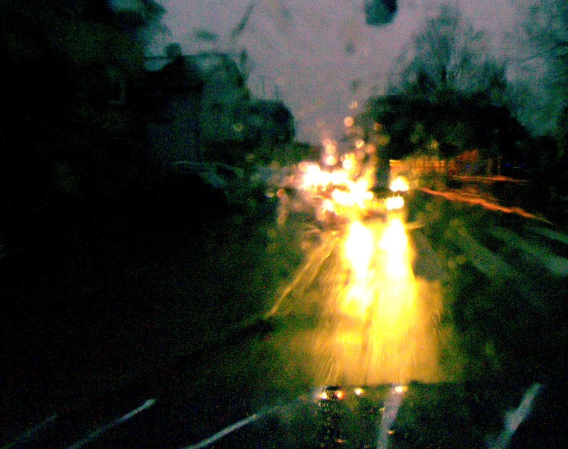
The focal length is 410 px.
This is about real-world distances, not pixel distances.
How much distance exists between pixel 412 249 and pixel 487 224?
376cm

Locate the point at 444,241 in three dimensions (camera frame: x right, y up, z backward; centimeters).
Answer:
(350, -44, -872)

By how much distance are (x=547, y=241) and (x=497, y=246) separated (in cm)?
122

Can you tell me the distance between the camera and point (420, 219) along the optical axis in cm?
1262

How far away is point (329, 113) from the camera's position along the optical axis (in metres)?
10.5

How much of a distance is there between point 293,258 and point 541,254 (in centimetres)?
468

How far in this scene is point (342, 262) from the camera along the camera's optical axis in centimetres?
784

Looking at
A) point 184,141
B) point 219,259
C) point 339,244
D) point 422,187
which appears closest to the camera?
point 219,259

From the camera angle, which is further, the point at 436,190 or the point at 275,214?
the point at 436,190

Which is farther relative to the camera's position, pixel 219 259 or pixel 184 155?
pixel 184 155

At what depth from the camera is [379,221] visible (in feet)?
49.7

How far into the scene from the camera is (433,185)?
83.0 ft

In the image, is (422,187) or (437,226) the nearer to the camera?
(437,226)

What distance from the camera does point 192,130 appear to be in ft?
84.3

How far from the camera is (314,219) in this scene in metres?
14.8

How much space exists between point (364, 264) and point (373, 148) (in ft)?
193

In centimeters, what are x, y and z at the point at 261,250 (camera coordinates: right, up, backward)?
(-42, -54, -924)

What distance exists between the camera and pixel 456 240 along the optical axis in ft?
28.7

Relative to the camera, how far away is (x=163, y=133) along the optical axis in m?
26.3

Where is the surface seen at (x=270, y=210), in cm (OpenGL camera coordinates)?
(-48, 56, -1777)

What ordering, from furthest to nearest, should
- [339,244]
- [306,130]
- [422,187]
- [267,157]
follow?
[267,157], [422,187], [306,130], [339,244]

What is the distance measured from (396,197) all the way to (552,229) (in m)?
7.20

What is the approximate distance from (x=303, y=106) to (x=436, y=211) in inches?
272
